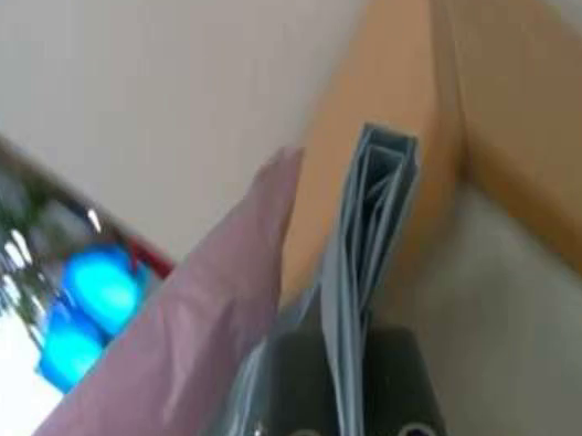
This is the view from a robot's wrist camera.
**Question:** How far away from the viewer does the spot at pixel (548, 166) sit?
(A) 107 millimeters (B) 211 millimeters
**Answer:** B

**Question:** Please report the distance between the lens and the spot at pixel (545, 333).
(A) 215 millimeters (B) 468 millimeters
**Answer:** A

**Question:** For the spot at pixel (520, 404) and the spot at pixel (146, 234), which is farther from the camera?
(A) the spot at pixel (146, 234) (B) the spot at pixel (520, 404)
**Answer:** A

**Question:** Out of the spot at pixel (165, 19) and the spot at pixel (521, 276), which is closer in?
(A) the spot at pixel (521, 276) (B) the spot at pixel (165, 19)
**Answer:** A

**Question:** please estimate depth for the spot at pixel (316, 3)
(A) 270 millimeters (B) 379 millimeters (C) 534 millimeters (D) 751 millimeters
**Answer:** C

